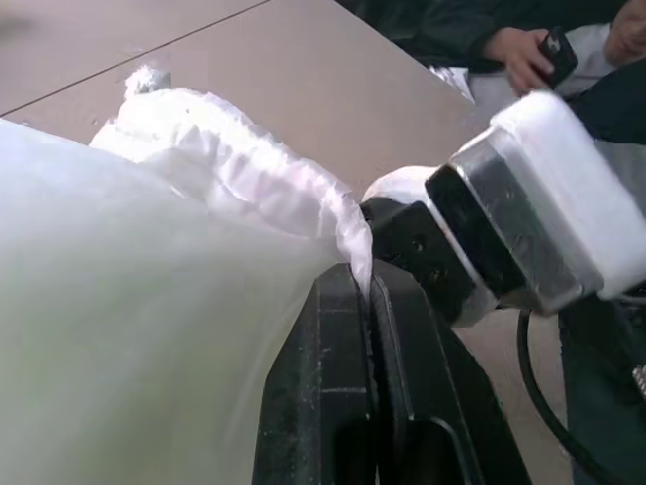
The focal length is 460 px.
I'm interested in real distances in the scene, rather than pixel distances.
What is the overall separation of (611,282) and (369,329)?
0.230 ft

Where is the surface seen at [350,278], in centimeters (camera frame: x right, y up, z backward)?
(0.5, -0.7, -8.1)

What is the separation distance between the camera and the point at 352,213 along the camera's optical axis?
97 mm

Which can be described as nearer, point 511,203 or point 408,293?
point 408,293

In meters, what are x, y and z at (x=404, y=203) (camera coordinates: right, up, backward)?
(0.023, 0.011, -0.131)

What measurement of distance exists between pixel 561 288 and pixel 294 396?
0.078 meters

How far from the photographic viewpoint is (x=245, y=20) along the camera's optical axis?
43.5cm

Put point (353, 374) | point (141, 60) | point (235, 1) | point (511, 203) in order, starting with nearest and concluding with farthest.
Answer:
point (353, 374) < point (511, 203) < point (141, 60) < point (235, 1)

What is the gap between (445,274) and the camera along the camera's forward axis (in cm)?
12.4

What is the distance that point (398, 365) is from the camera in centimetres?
6.2

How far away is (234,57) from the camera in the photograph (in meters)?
0.384

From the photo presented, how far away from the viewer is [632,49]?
893 millimetres

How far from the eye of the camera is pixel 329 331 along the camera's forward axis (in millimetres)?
67

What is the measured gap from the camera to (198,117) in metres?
0.113

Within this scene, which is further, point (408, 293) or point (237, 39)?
point (237, 39)

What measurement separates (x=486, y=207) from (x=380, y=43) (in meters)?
0.513

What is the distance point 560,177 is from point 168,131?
0.095m
